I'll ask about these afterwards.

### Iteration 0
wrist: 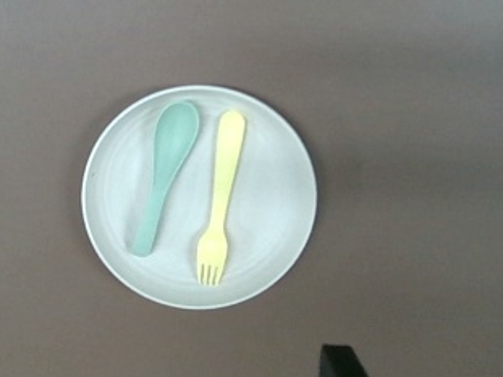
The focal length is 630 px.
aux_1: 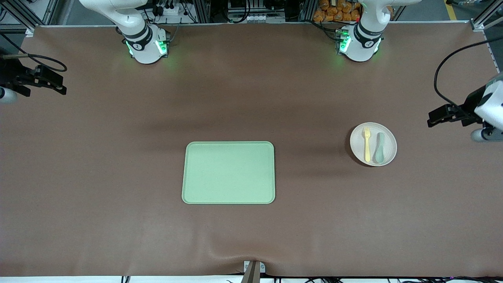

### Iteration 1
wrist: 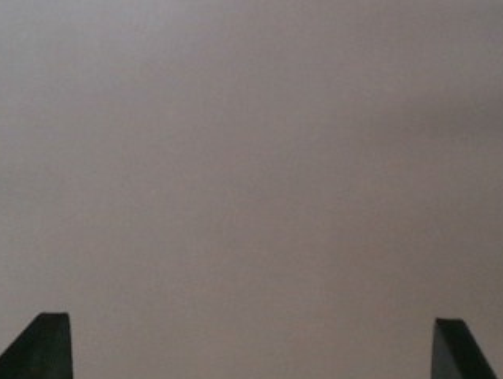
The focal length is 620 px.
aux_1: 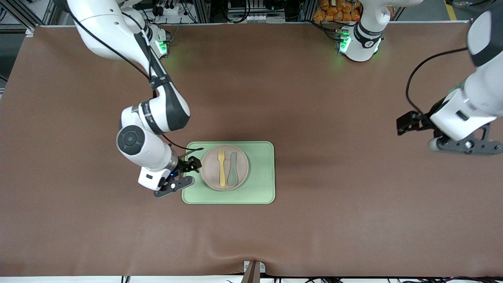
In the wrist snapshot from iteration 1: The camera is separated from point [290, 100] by 56 centimeters.
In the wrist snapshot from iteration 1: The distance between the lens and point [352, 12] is 53 centimeters.
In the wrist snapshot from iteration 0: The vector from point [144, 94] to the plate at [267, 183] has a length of 13 centimeters.
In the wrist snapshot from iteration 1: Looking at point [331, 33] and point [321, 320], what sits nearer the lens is point [331, 33].
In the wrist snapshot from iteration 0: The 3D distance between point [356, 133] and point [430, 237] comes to 12 centimeters.
